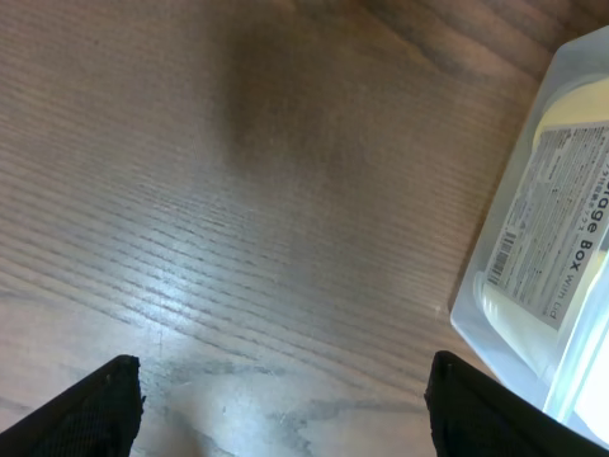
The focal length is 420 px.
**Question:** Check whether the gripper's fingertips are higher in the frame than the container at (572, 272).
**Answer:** No.

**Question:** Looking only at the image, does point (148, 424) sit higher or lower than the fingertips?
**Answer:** Point (148, 424) is lower in the image.

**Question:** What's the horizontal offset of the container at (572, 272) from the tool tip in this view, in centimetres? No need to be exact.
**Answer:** Looks like 11 cm to the right.

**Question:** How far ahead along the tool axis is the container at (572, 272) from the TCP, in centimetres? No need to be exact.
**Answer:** Roughly 6 cm ahead of the tips.

